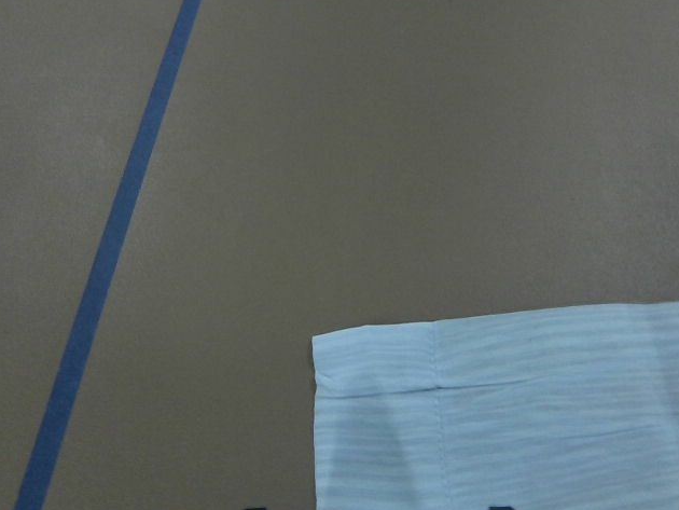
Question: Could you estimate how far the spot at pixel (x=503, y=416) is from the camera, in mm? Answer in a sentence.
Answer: The camera is 188 mm from the spot at pixel (x=503, y=416).

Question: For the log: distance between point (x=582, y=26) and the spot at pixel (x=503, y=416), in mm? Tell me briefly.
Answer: approx 214 mm

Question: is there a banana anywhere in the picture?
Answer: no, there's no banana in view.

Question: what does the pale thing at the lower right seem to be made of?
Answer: it looks like thin, wrinkled fabric.

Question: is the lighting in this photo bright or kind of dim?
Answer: it's kind of dim.

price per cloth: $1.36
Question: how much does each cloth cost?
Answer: each cloth costs $1.36.

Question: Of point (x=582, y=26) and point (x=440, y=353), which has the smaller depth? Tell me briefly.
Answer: Going with point (x=440, y=353).

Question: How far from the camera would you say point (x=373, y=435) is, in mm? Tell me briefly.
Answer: About 186 mm.

